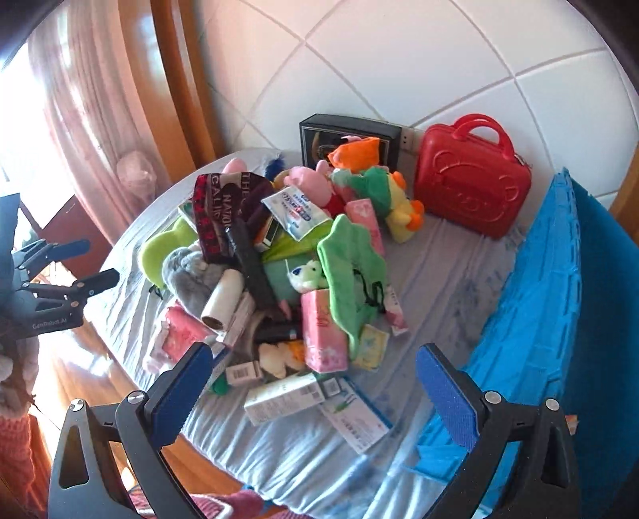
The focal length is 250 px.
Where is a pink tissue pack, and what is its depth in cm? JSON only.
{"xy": [327, 343], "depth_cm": 31.7}
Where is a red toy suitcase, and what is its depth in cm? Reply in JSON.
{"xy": [471, 181], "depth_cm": 46.1}
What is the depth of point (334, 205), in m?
0.496
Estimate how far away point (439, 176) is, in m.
0.503
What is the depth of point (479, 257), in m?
0.511
